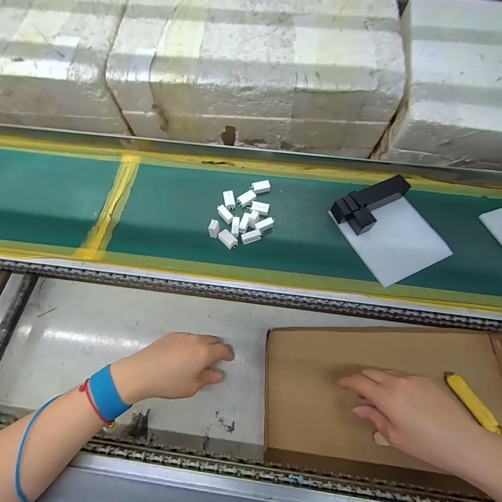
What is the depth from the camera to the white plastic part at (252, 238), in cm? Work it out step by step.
Edges: (241, 240), (261, 233)
Physical span parallel to the image plane ≈ 2.9 cm
Span in pixels = √((261 - 241)² + (240 - 233)²) = 21 px
Focal length ≈ 250 px
Distance from the camera = focal length × physical span / span in pixels = 250 × 2.9 / 21 = 34.5 cm
